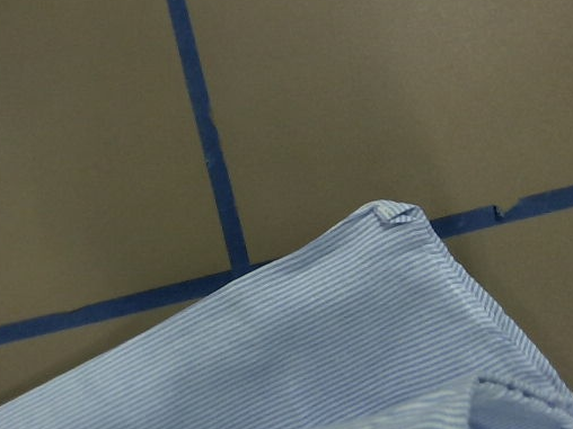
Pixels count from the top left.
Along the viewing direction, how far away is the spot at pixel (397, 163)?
25.1 cm.
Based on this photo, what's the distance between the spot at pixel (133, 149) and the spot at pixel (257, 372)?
Just about 13.0 cm.
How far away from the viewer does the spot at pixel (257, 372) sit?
Roughly 23.7 cm.
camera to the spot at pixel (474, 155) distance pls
Estimated at 24.5 cm.
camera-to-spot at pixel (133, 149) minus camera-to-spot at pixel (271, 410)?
by 4.1 cm
